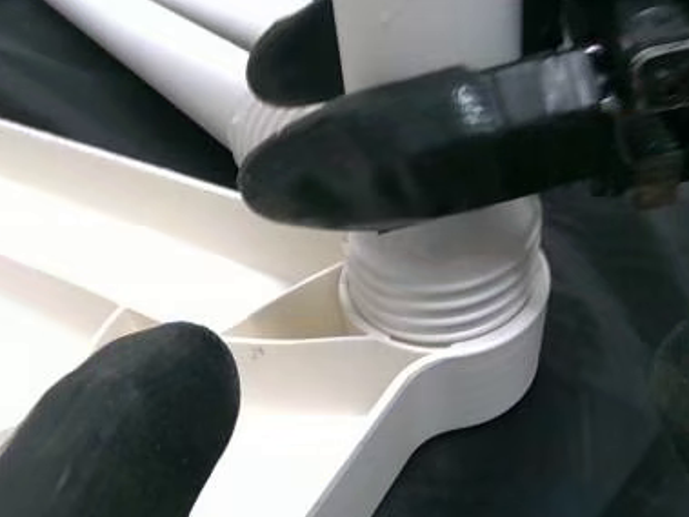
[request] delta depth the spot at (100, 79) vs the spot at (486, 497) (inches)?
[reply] by 6.5 in
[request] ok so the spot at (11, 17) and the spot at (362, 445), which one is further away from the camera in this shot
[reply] It would be the spot at (11, 17).
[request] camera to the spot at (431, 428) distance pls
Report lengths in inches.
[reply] Somewhere near 7.2 in.
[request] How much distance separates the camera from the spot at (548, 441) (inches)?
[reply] Somewhere near 7.1 in.
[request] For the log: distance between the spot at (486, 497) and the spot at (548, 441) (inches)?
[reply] 0.9 in
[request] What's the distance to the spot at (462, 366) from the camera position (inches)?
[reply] Around 6.9 in.
